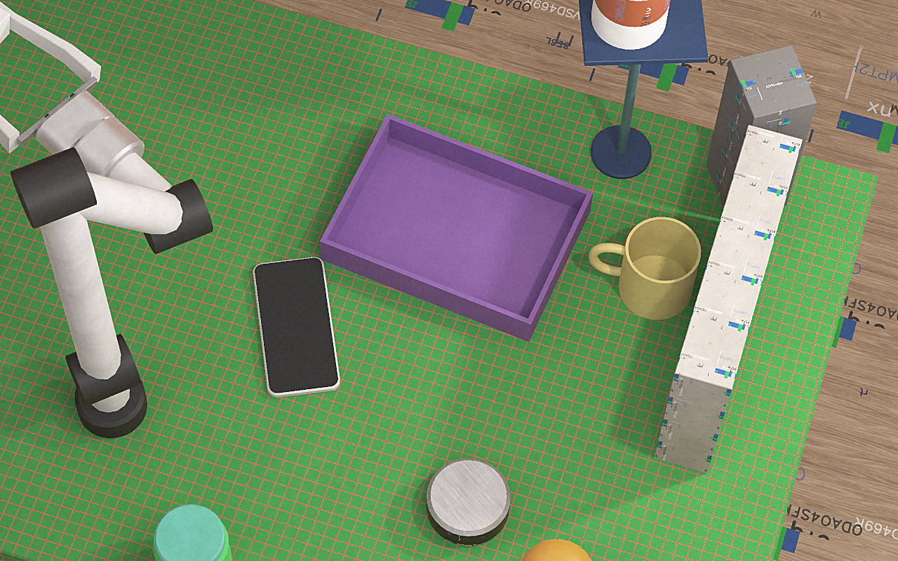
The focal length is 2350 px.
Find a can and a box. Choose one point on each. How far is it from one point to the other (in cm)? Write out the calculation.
Can: pixel (468, 501), depth ~ 236.5 cm
Box: pixel (727, 299), depth ~ 228.8 cm
Gap across the image ~ 32.5 cm
Depth gap = 236.5 - 228.8 = 7.7 cm
Distance = sqrt(gap across the image**2 + depth gap**2) = sqrt(32.5**2 + 7.7**2) = 33.4 cm
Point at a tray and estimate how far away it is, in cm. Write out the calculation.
Pixel: (457, 226)
Edge pixels: (350, 183), (563, 268)
Apparent size = sqrt((563 - 350)**2 + (268 - 183)**2) = 229 px
True size ~ 24.9 cm
Distance = focal length * true size / apparent size = 2350 * 24.9 / 229 = 255.5 cm
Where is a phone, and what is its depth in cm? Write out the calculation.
Pixel: (296, 327)
Edge pixels: (260, 331), (331, 322)
Apparent size = sqrt((331 - 260)**2 + (331 - 322)**2) = 72 px
True size ~ 7.6 cm
Distance = focal length * true size / apparent size = 2350 * 7.6 / 72 = 248.1 cm
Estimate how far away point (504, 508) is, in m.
2.36
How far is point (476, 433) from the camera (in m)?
2.44
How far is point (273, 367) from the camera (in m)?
2.46
